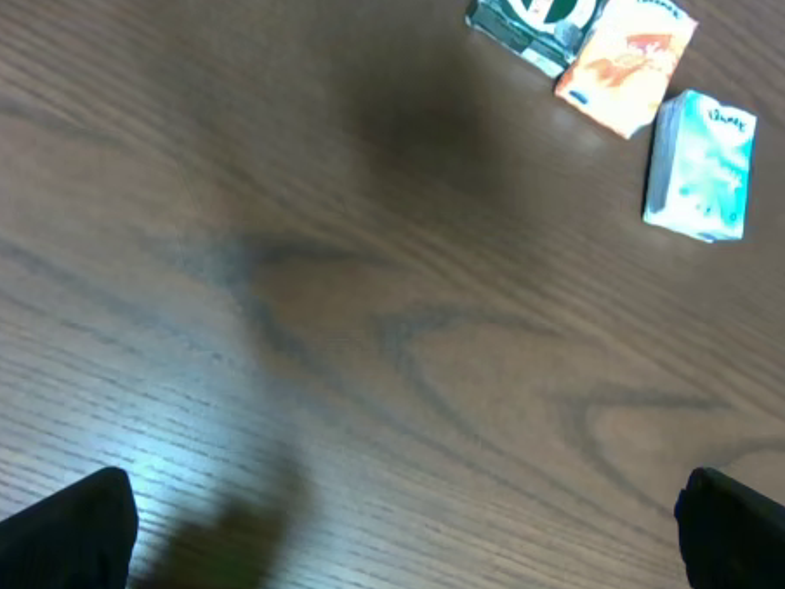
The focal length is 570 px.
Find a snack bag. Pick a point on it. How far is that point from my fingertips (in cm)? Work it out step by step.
Where the fingertips would meet: at (395, 503), depth: about 9.5 cm
Snack bag: at (615, 79), depth: about 30.1 cm
Forward = object depth - fingertip depth = 30.1 - 9.5 = 20.6 cm
Right of the fingertips: about 11.6 cm
Down from the fingertips: about -15.4 cm
Total distance = sqrt(forward^2 + right^2 + down^2) = sqrt(20.6^2 + 11.6^2 + (-15.4)^2) = 28.2 cm
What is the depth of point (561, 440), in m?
0.306
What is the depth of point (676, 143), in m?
0.309
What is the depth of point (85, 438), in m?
0.247
